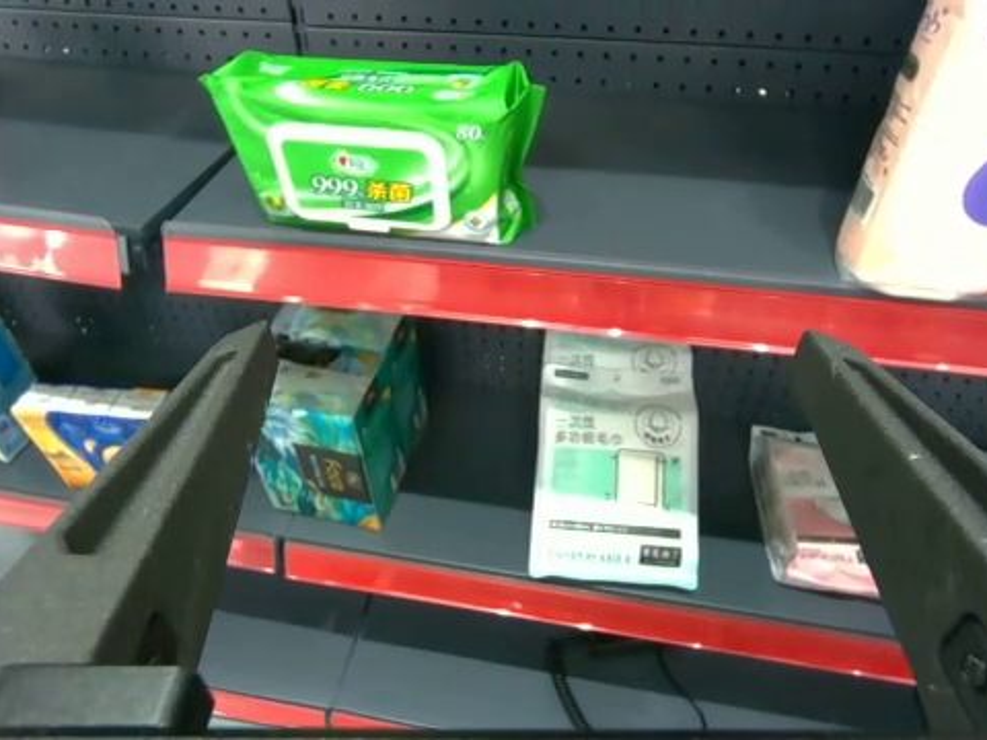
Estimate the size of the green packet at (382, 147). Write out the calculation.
Actual size ≈ 17.7 cm
Endpoints: (232, 141), (524, 153)
Size in pixels = √((524 - 232)² + (153 - 141)²) = 292 px
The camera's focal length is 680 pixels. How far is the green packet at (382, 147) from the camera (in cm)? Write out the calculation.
Distance = focal length · actual size / size in pixels = 680 · 17.7 / 292 = 41.2 cm
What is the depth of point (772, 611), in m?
0.661
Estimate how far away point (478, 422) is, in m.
0.824
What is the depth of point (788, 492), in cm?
71.4
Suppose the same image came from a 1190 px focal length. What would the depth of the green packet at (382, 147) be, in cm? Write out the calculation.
Distance = focal length · actual size / size in pixels = 1190 · 17.7 / 292 = 72.1 cm
